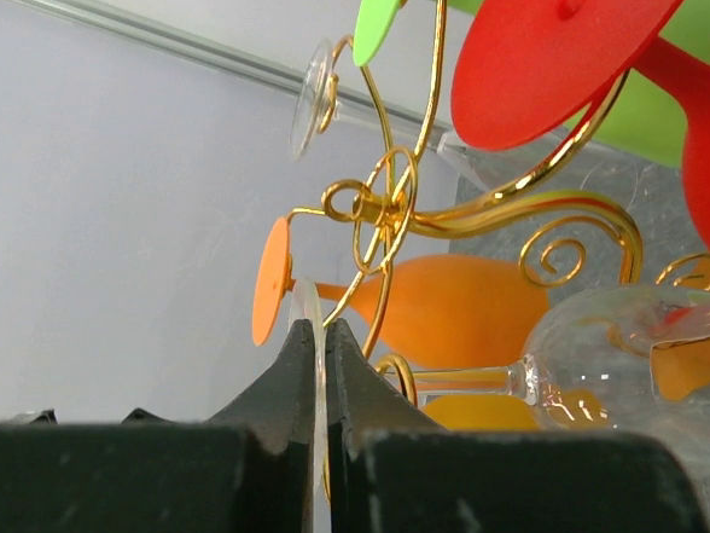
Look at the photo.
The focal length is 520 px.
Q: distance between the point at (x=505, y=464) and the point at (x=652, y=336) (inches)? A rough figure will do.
7 in
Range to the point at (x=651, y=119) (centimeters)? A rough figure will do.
22 cm
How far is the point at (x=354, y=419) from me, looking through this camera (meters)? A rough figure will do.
0.08 m
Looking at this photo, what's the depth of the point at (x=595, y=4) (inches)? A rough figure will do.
4 in
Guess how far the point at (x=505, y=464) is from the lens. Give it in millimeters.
34 mm
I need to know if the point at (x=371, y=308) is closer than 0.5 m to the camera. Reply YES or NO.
YES
